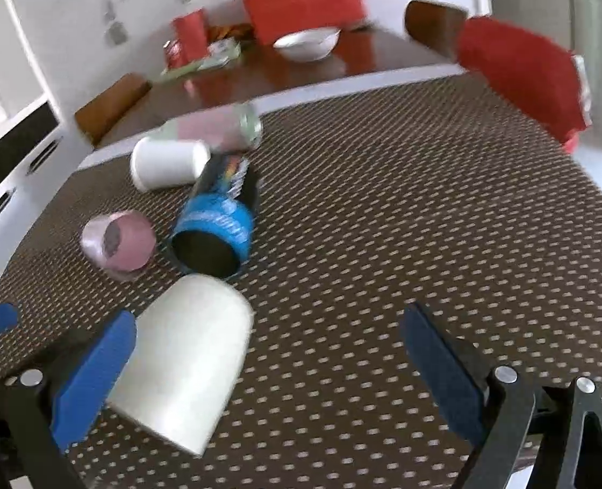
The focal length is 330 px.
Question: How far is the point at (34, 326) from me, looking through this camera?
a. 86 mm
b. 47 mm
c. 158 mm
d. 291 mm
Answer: d. 291 mm

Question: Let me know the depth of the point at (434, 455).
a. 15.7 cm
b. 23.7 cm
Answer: a. 15.7 cm

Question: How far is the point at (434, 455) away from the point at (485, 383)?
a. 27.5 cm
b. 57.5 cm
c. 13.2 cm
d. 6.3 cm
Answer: c. 13.2 cm

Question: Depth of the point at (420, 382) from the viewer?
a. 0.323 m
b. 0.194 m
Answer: b. 0.194 m

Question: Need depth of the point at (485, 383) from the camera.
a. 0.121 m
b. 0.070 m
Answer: b. 0.070 m

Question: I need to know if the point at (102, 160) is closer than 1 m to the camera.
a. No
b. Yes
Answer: b. Yes

